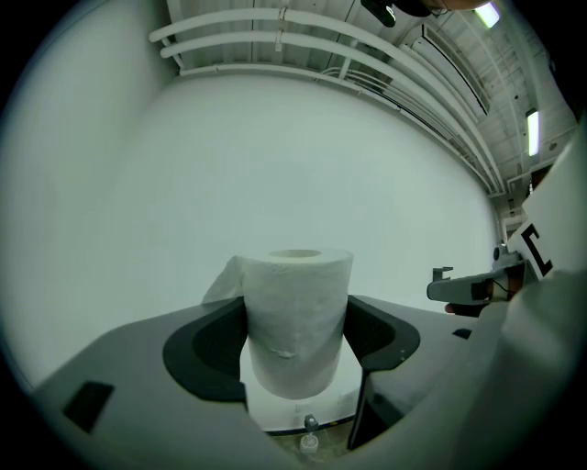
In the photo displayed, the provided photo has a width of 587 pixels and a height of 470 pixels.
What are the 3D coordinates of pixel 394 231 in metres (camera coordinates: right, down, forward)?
(0.559, -0.009, 0.673)

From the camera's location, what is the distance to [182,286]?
1.446ft

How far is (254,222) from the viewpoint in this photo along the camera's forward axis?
540 millimetres

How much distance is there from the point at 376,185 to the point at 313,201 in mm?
413

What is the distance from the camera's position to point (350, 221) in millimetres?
626

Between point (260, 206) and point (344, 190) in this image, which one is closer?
point (260, 206)

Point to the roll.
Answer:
(295, 320)

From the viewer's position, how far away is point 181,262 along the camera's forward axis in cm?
45.5

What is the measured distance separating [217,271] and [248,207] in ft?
0.911

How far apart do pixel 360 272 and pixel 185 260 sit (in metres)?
0.755

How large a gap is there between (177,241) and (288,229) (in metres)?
0.463

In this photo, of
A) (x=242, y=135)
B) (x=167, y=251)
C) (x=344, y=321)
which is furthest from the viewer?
(x=242, y=135)

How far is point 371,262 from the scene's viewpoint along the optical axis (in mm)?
614

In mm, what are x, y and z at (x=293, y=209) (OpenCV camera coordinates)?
(-5, -101, 581)

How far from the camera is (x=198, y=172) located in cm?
52.5

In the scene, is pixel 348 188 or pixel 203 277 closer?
pixel 203 277

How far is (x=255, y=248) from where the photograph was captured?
1.721 ft

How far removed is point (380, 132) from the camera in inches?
31.78
